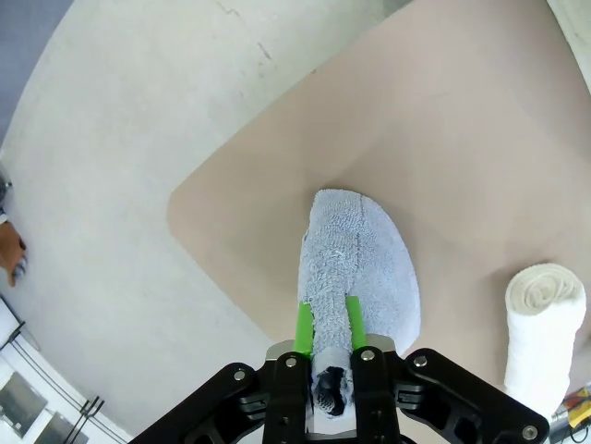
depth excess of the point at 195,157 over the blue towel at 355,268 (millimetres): 1071
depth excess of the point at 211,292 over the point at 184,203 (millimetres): 1219
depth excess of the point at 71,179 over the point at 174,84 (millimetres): 299
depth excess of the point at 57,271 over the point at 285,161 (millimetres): 1495
